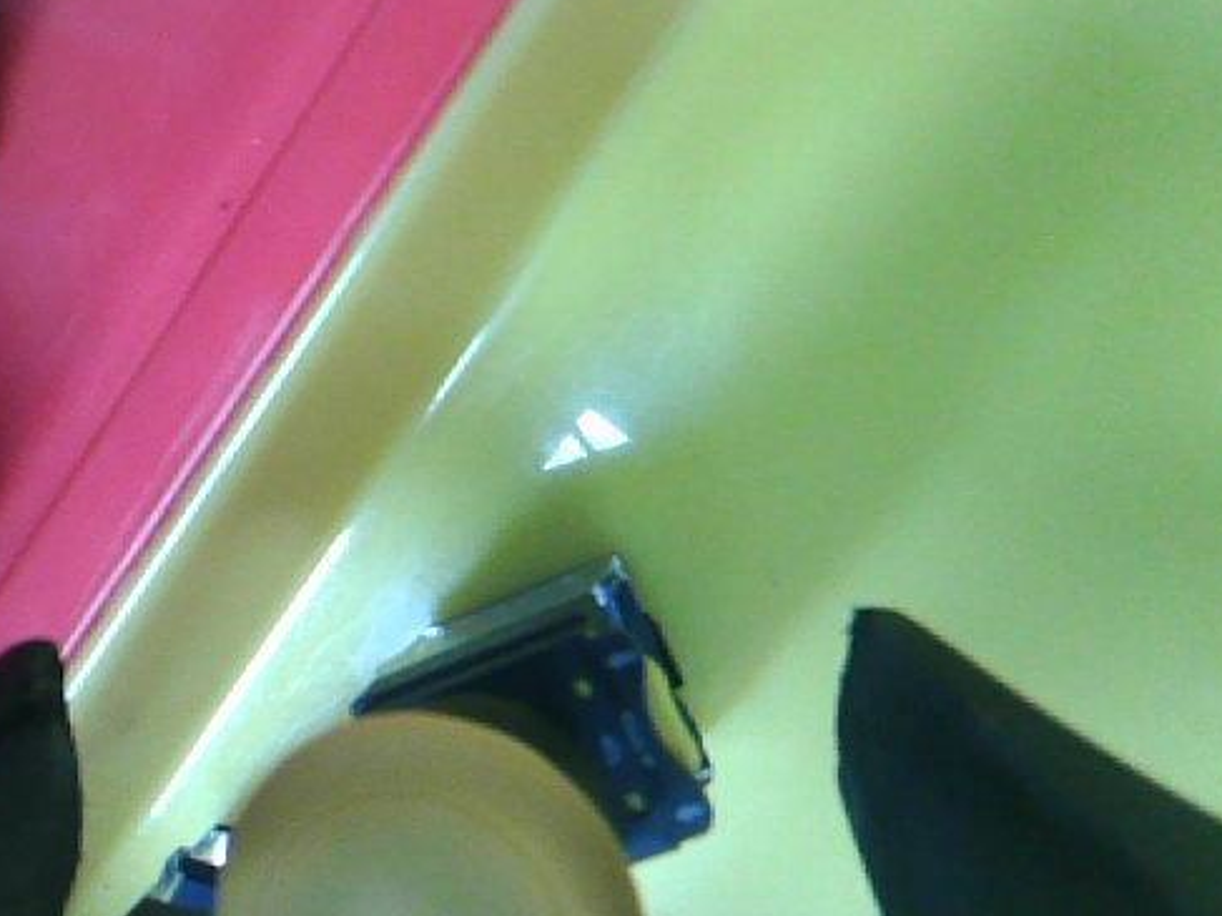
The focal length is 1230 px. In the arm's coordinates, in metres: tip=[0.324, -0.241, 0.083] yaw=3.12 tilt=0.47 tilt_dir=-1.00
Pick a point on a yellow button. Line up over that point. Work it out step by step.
Yellow button: at (440, 879)
Where the gripper would land: (467, 721)
Offset right in the image: about 0.004 m
Offset up in the image: about -0.007 m
Image right, in the arm's axes = (cos(yaw), sin(yaw)) = (cos(3.12), sin(3.12)) = (-1.000, 0.022)
Image up, in the arm's axes = (-sin(yaw), cos(yaw)) = (-0.022, -1.000)
Move = offset right * image right + offset up * image up = 0.004 * (-1.000, 0.022) + (-0.007) * (-0.022, -1.000) = (-0.004, 0.007) m
Goal = tip + move = (0.324, -0.241) + (-0.004, 0.007) = (0.320, -0.234) m
Distance to move = sqrt((-0.004)^2 + 0.007^2) = 0.008 m
Lined up before the move (within 0.02 m)? 0.008 < 0.02, so yes
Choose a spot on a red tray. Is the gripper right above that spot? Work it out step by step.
Red tray: at (179, 38)
Where the gripper would land: (467, 721)
Offset right in the image: about -0.054 m
Offset up in the image: about 0.086 m
Image right, in the arm's axes = (cos(yaw), sin(yaw)) = (cos(3.12), sin(3.12)) = (-1.000, 0.022)
Image up, in the arm's axes = (-sin(yaw), cos(yaw)) = (-0.022, -1.000)
Move = offset right * image right + offset up * image up = -0.054 * (-1.000, 0.022) + 0.086 * (-0.022, -1.000) = (0.052, -0.087) m
Goal = tip + move = (0.324, -0.241) + (0.052, -0.087) = (0.376, -0.328) m
Distance to move = sqrt(0.052^2 + (-0.087)^2) = 0.101 m
Lined up (within 0.02 m)? 0.101 >= 0.02, so no
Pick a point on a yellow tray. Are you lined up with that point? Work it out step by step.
Yellow tray: at (904, 239)
Where the gripper would land: (467, 721)
Offset right in the image: about 0.046 m
Offset up in the image: about 0.050 m
Image right, in the arm's axes = (cos(yaw), sin(yaw)) = (cos(3.12), sin(3.12)) = (-1.000, 0.022)
Image up, in the arm's axes = (-sin(yaw), cos(yaw)) = (-0.022, -1.000)
Move = offset right * image right + offset up * image up = 0.046 * (-1.000, 0.022) + 0.050 * (-0.022, -1.000) = (-0.047, -0.049) m
Goal = tip + move = (0.324, -0.241) + (-0.047, -0.049) = (0.277, -0.290) m
Distance to move = sqrt((-0.047)^2 + (-0.049)^2) = 0.068 m
Lined up (within 0.02 m)? 0.068 >= 0.02, so no
